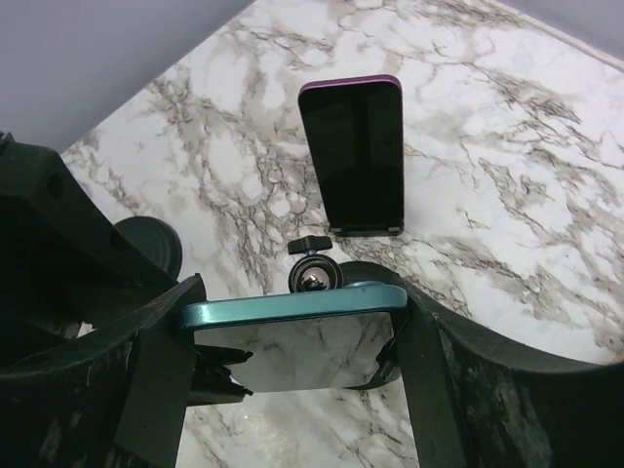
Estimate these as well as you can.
If the rule is 'grab the teal slab-shaped phone at <319, 338> unless it is closer to the camera than the purple-edged phone at <352, 116>', should the teal slab-shaped phone at <319, 338> be grabbed?
no
Suppose the gripper picks items starting from the bottom of the frame and working up. Which of the purple-edged phone at <352, 116> or the teal slab-shaped phone at <319, 338> does it pick first?
the teal slab-shaped phone
A rope from the camera is just long enough to reach the purple-edged phone at <352, 116>. Would it reach the teal slab-shaped phone at <319, 338> too?
yes
